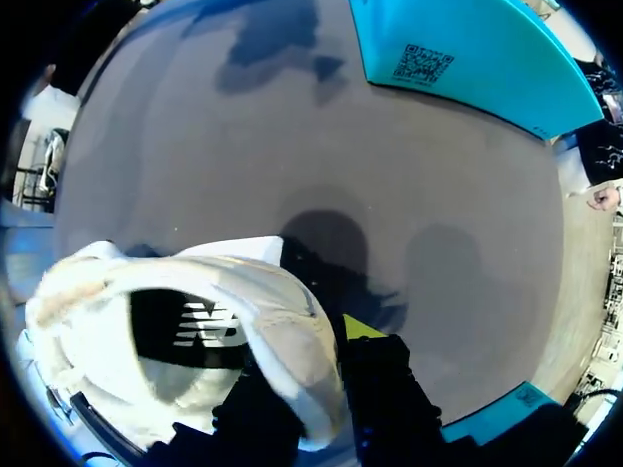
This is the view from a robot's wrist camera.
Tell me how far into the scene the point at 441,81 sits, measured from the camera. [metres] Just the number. 0.125
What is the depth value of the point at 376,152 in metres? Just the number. 0.154
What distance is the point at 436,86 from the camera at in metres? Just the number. 0.134
